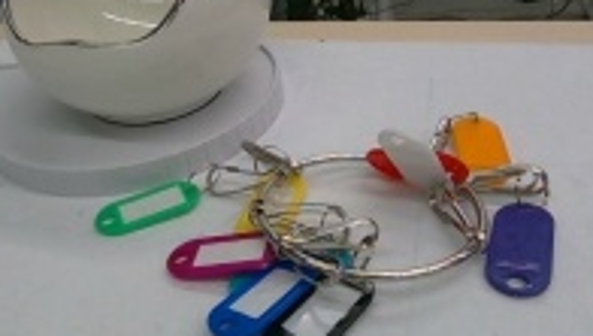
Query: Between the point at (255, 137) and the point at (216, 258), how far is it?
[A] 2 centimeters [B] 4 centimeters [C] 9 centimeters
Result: C
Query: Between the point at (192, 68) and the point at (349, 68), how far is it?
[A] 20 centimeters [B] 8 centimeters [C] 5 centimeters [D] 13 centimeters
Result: D
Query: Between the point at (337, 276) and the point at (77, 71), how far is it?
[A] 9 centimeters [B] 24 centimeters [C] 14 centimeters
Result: C
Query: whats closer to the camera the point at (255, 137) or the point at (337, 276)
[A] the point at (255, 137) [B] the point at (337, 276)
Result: B
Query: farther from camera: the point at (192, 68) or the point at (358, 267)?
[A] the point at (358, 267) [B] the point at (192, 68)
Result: B
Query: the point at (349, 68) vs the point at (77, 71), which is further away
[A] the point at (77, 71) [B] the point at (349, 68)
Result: B
